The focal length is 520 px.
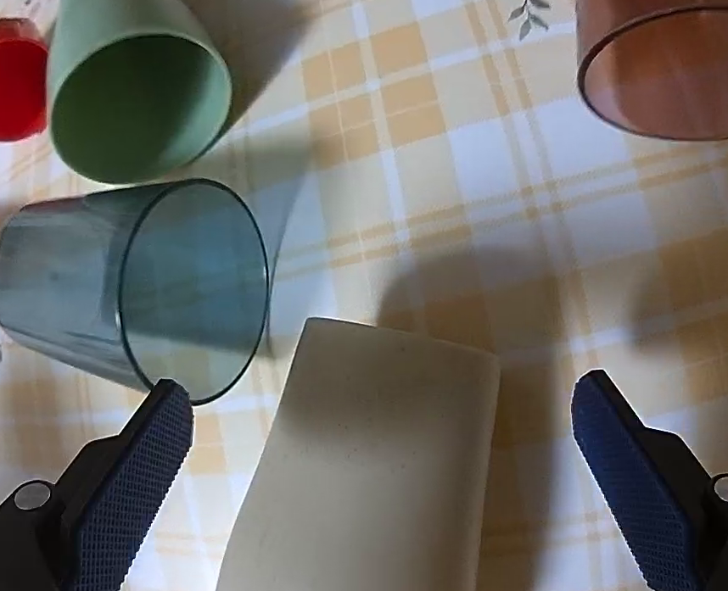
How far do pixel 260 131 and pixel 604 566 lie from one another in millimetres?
197

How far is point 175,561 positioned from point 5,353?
6.26 inches

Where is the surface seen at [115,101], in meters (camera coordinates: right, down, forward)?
(-0.106, -0.080, 0.194)

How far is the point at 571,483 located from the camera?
14.3 centimetres

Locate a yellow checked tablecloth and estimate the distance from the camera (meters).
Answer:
(455, 213), 0.163 meters

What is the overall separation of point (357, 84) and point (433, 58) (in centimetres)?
2.9

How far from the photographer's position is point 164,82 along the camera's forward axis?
0.205m

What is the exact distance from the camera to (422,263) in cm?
16.6

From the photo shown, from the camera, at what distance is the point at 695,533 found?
0.205ft

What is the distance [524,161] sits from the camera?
0.512 ft

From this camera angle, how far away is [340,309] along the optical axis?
0.574ft

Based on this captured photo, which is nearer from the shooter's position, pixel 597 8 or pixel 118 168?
pixel 597 8

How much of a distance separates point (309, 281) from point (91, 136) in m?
0.105

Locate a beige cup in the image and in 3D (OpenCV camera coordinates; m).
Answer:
(361, 525), at (-0.001, 0.051, 0.109)

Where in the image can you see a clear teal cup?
(140,280)

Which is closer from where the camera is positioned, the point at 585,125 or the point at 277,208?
the point at 585,125

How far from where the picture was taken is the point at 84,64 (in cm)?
18.2

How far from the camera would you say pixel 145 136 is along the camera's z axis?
0.661ft

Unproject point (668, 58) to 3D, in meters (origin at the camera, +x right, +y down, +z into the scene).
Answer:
(0.094, -0.071, 0.129)

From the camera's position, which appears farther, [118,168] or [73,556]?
[118,168]
